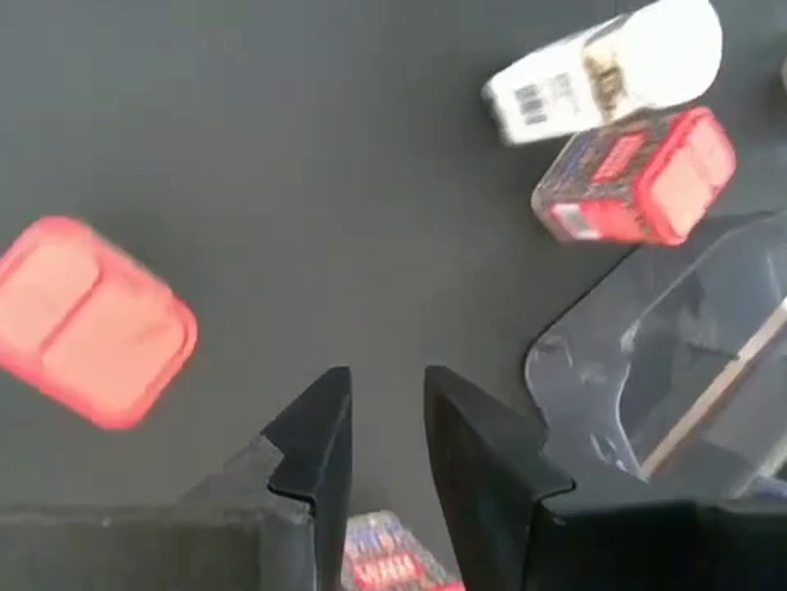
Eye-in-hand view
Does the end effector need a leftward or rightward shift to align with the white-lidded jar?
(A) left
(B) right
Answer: B
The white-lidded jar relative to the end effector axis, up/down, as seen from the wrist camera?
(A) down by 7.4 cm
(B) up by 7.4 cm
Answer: B
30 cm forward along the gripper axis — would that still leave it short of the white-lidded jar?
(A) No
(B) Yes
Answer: A
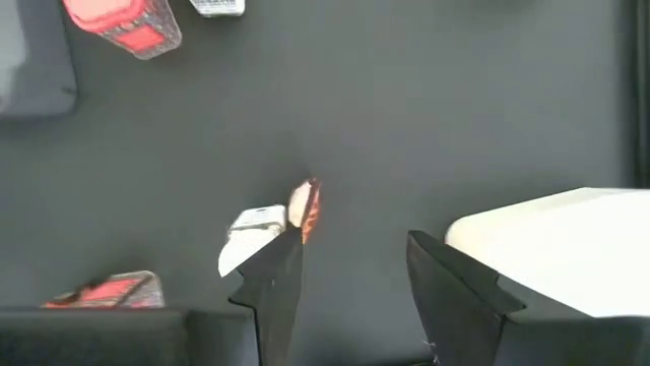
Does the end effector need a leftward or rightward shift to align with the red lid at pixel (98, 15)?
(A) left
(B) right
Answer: A
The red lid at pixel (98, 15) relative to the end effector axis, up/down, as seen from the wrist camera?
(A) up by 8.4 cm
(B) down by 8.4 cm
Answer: A
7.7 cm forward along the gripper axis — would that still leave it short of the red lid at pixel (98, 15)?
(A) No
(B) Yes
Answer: B
